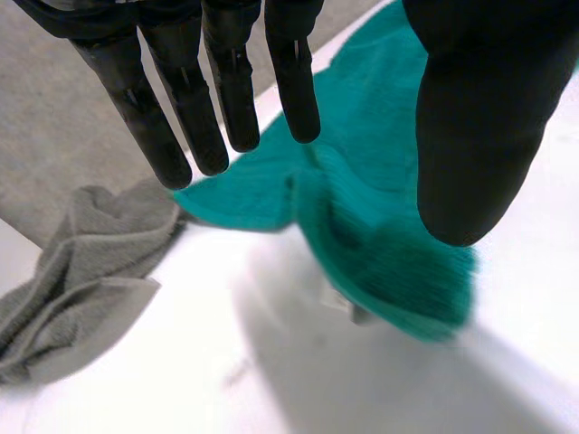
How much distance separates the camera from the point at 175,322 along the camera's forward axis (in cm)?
27.1

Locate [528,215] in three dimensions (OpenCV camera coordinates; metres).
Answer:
(0.120, -0.002, 0.178)

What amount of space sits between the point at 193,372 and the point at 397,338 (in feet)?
0.426

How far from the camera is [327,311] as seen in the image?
19.8 centimetres

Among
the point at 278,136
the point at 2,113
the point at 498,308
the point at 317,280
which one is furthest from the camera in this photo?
the point at 2,113

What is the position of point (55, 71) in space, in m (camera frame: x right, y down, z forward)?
(-0.388, -0.245, 0.581)

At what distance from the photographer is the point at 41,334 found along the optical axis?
299 millimetres

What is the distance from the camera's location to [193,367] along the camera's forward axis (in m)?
0.223

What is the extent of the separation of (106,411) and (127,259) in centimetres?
14.9

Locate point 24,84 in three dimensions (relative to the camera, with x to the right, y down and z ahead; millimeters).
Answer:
(-431, -220, 571)

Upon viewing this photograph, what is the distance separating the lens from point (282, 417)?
16.6cm

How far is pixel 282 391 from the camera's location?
176 millimetres

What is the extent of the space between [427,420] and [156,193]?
33.8cm

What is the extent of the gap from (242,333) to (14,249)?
1.828 ft

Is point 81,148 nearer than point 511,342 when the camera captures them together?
No

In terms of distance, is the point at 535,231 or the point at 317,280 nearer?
the point at 535,231

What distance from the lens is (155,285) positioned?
1.088ft

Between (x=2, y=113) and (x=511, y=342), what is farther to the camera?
(x=2, y=113)

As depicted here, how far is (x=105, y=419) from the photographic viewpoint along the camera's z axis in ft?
0.770

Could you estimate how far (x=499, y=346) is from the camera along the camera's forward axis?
140 millimetres

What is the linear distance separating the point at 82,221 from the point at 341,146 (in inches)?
11.01

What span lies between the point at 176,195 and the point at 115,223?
2.68 inches

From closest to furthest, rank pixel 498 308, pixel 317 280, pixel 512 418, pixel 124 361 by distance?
pixel 512 418 < pixel 498 308 < pixel 317 280 < pixel 124 361
